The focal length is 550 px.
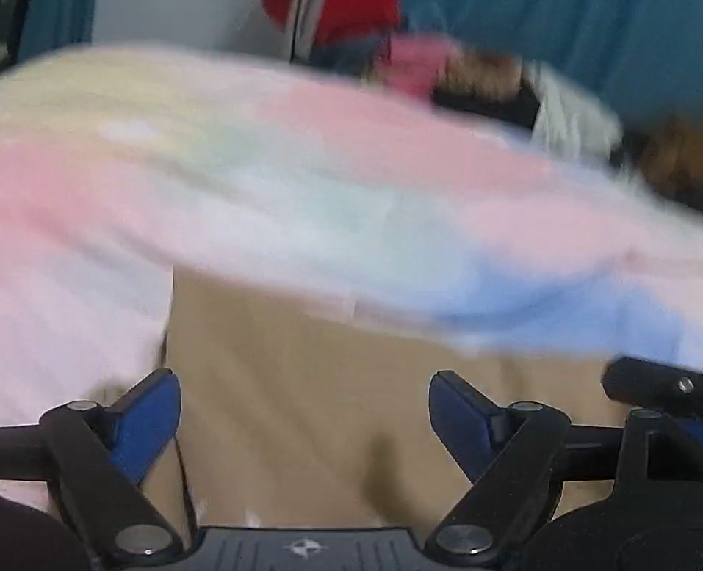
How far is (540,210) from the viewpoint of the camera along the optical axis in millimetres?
529

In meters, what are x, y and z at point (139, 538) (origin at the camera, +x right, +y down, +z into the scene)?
(-0.026, 0.033, 0.060)

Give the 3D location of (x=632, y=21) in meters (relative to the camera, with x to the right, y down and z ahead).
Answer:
(0.985, -0.877, 1.539)

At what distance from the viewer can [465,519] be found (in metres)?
0.069

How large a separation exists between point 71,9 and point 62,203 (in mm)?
1474

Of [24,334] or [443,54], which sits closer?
[24,334]

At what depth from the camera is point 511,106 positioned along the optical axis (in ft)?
4.171

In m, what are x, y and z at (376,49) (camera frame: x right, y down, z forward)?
(0.076, -0.640, 1.396)

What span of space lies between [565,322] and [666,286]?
0.762 feet

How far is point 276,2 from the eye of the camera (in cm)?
125.3

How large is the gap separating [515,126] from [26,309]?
1.254m

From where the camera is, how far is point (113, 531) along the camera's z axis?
0.061m

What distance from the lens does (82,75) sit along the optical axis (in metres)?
0.470

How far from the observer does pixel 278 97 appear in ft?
1.797

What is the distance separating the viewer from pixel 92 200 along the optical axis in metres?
0.318

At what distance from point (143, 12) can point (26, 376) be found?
1639 millimetres

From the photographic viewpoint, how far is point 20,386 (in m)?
0.199

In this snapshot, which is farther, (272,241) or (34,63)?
(34,63)

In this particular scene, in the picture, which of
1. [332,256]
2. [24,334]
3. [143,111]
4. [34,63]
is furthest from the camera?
[34,63]

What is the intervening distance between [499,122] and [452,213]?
0.912 metres

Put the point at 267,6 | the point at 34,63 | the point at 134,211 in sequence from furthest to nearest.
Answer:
1. the point at 267,6
2. the point at 34,63
3. the point at 134,211

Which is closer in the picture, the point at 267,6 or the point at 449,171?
the point at 449,171

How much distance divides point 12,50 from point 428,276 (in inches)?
57.79
